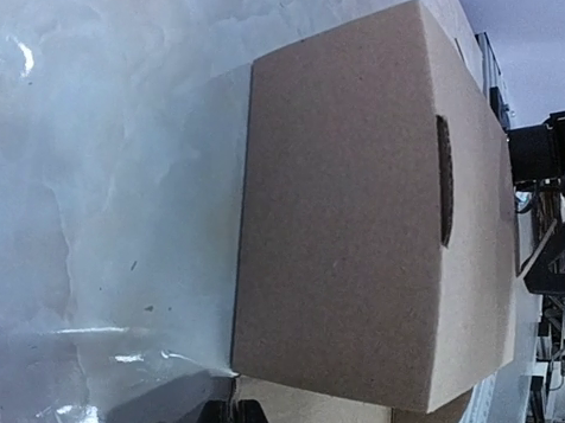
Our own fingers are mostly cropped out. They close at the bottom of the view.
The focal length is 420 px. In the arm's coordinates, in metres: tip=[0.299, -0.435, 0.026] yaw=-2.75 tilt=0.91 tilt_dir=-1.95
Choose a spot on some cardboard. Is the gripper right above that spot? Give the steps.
Cardboard: at (375, 269)
Where the gripper would land: (188, 400)
Offset right in the picture ≈ 0.022 m
Offset up in the picture ≈ 0.035 m
Picture right, in the arm's axes = (cos(yaw), sin(yaw)) = (cos(-2.75), sin(-2.75)) = (-0.924, -0.382)
Picture up, in the arm's axes = (-sin(yaw), cos(yaw)) = (0.382, -0.924)
Move = offset right × picture right + offset up × picture up = 0.022 × (-0.924, -0.382) + 0.035 × (0.382, -0.924) = (-0.007, -0.041) m
Goal = tip + move = (0.299, -0.435) + (-0.007, -0.041) = (0.292, -0.476) m
Distance to move = √((-0.007)² + (-0.041)²) = 0.042 m
Lined up (within 0.02 m)? 0.042 ≥ 0.02, so no
